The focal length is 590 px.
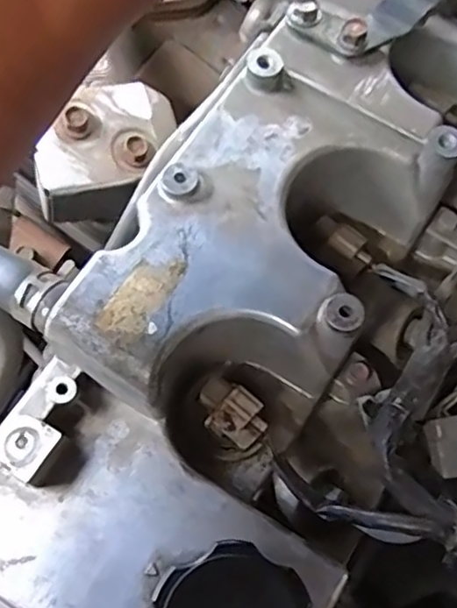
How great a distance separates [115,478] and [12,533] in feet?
0.169

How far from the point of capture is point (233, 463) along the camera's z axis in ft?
0.963

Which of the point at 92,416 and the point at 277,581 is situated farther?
the point at 92,416

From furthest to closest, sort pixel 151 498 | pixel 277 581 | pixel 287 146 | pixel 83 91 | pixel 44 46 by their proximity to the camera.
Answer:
pixel 83 91 → pixel 287 146 → pixel 151 498 → pixel 277 581 → pixel 44 46

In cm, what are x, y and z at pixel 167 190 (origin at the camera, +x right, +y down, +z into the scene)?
(-2.9, -5.3, 28.7)

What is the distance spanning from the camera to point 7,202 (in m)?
0.351

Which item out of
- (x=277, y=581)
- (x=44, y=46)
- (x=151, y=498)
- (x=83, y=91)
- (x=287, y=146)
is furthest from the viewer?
(x=83, y=91)

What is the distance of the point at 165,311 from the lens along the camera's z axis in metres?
0.264

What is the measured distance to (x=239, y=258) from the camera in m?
0.276

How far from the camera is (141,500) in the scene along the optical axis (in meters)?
0.267

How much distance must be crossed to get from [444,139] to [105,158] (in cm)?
17.2

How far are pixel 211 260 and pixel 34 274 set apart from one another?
8.1 centimetres

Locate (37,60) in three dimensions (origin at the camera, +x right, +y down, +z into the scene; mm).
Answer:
(-52, -66, 169)

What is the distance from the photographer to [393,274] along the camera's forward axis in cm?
30.4

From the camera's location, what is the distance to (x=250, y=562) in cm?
23.6

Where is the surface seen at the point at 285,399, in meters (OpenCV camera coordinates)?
(0.030, 0.050, 0.306)

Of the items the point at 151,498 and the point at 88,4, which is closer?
the point at 88,4

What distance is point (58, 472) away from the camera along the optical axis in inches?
10.70

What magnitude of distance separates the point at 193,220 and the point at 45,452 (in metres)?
0.126

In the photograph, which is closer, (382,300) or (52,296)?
(52,296)

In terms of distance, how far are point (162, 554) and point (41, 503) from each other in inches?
2.40

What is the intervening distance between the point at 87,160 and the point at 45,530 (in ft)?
0.622

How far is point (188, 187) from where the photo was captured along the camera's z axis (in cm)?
28.5
